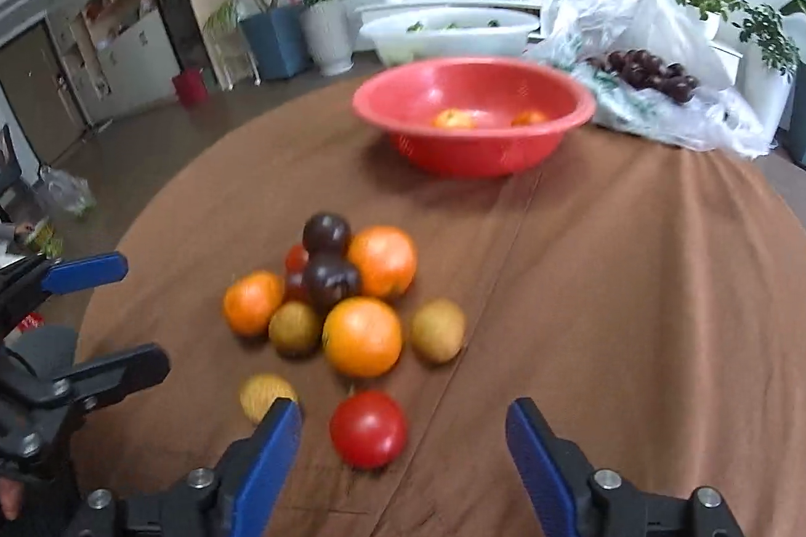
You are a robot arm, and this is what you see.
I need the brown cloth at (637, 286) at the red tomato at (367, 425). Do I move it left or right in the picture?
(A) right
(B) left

B

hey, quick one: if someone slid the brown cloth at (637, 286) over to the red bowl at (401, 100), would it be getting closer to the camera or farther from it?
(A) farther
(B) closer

A

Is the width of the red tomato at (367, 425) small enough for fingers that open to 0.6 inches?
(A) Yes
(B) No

B

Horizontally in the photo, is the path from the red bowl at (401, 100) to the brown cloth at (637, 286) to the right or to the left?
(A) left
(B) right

B

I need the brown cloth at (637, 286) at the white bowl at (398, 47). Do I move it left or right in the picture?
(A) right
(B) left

B

